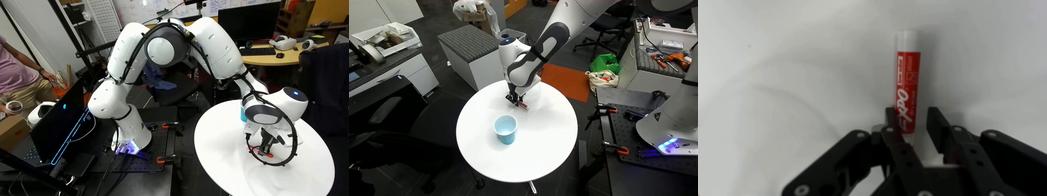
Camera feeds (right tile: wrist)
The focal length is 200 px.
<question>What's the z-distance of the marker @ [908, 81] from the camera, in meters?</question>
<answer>Approximately 0.145 meters.</answer>
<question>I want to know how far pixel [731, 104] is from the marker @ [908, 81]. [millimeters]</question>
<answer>Approximately 158 millimeters.</answer>
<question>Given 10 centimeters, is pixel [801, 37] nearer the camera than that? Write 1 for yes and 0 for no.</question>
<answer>0</answer>
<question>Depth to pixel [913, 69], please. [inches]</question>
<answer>Approximately 5.7 inches.</answer>
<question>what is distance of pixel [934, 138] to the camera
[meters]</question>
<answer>Approximately 0.148 meters.</answer>
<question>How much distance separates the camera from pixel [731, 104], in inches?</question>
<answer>Approximately 7.1 inches.</answer>
